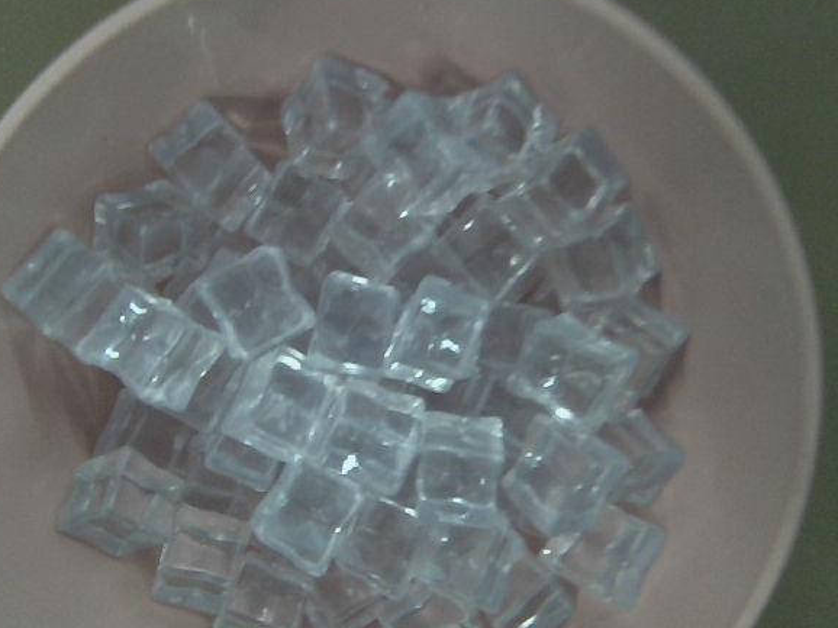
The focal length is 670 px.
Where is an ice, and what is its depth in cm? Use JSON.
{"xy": [205, 155], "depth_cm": 17.1}
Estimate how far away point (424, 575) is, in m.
0.18
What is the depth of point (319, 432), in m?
0.17
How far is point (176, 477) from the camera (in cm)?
18.0
